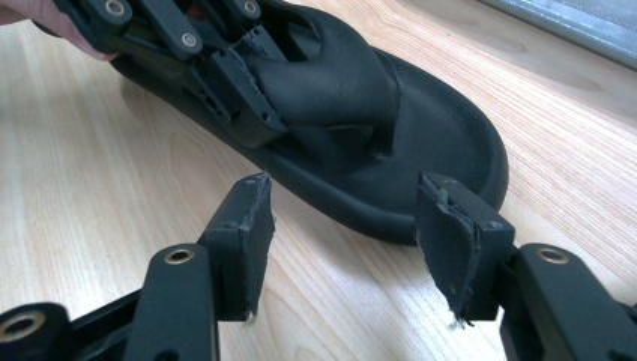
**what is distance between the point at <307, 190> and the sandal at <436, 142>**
70 mm

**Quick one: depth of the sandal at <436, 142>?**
167 mm

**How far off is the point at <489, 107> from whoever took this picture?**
196 mm

